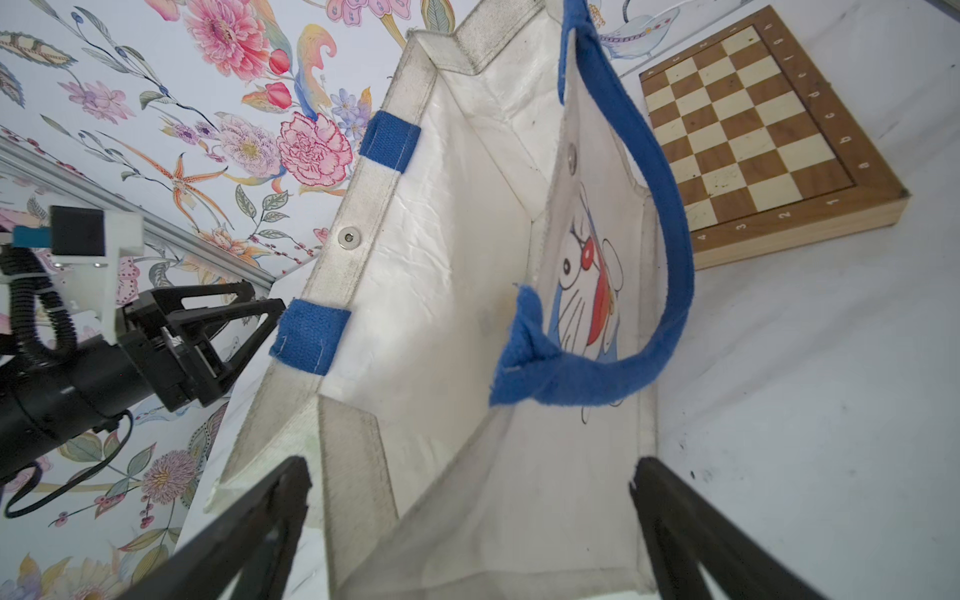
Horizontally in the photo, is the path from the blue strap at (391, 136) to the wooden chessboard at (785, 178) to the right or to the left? right
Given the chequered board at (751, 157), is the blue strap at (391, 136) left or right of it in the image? left
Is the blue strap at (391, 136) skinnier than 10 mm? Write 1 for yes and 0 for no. 0
